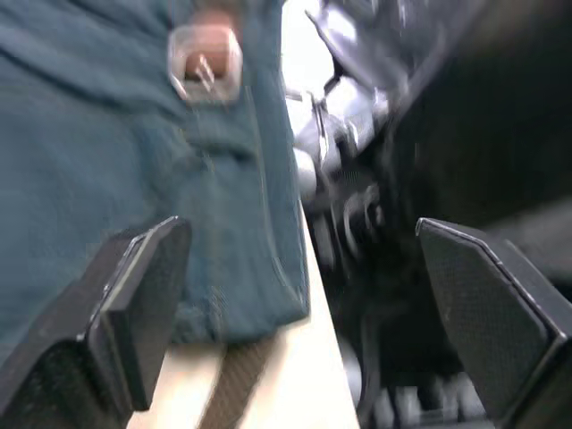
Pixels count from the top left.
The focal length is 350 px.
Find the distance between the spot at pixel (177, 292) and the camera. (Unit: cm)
9.2 centimeters
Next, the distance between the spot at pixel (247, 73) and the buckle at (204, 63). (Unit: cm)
3.5 centimeters
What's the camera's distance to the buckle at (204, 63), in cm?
24.7 centimeters
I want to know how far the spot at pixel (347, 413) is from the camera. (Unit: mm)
187 millimeters
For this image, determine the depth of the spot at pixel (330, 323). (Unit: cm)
21.2 centimeters
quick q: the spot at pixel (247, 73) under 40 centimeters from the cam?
yes
